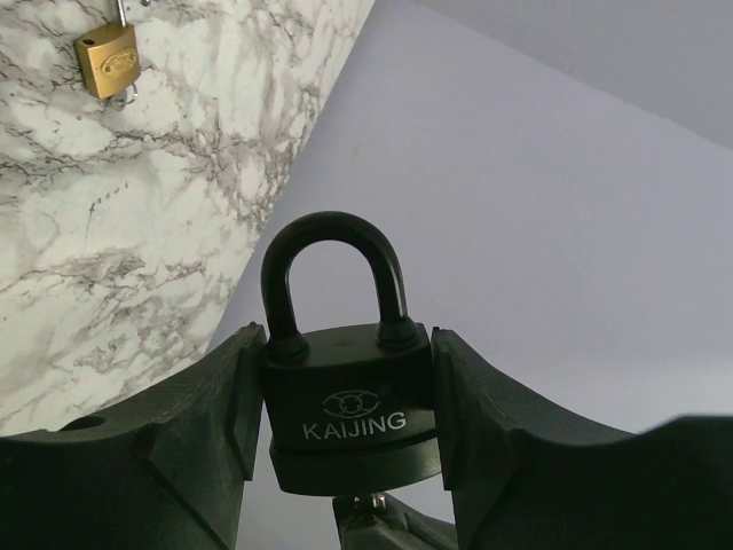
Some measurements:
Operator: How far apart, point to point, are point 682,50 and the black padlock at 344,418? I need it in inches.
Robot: The distance is about 29.3 inches.
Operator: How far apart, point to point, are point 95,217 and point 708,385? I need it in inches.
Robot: The distance is about 33.5 inches.
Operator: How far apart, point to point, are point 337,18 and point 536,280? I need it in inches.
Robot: The distance is about 19.0 inches.
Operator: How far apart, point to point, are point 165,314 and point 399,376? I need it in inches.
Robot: The distance is about 17.5 inches.
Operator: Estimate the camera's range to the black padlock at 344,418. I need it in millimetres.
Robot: The depth is 137 millimetres.
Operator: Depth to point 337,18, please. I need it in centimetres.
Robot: It's roughly 58.6 centimetres from the lens.
